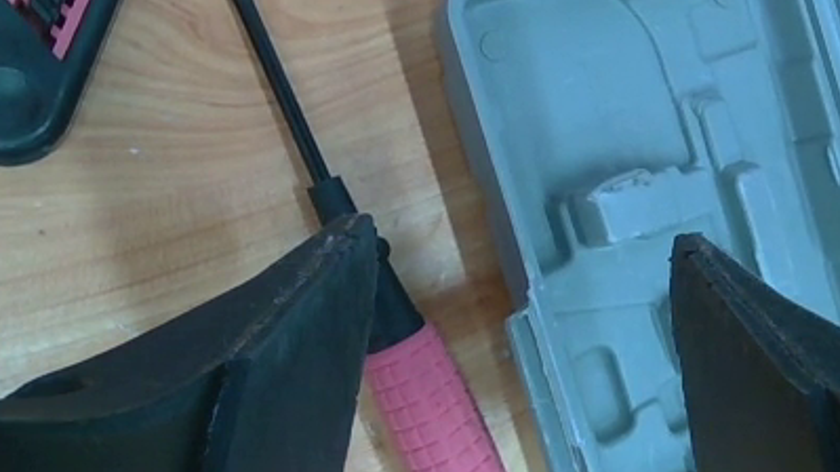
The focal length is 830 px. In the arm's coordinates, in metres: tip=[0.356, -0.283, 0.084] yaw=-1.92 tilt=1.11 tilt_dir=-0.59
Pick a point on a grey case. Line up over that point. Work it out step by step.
Grey case: at (744, 83)
Where the gripper would land: (407, 256)
Offset right in the image: about 0.104 m
Offset up in the image: about 0.057 m
Image right, in the arm's axes = (cos(yaw), sin(yaw)) = (cos(-1.92), sin(-1.92)) = (-0.342, -0.940)
Image up, in the arm's axes = (-sin(yaw), cos(yaw)) = (0.940, -0.342)
Move = offset right * image right + offset up * image up = 0.104 * (-0.342, -0.940) + 0.057 * (0.940, -0.342) = (0.018, -0.117) m
New position = tip + move = (0.356, -0.283) + (0.018, -0.117) = (0.374, -0.400) m
Length of the move = sqrt(0.018^2 + (-0.117)^2) = 0.118 m
Lined up already (within 0.02 m)? 0.118 >= 0.02, so no
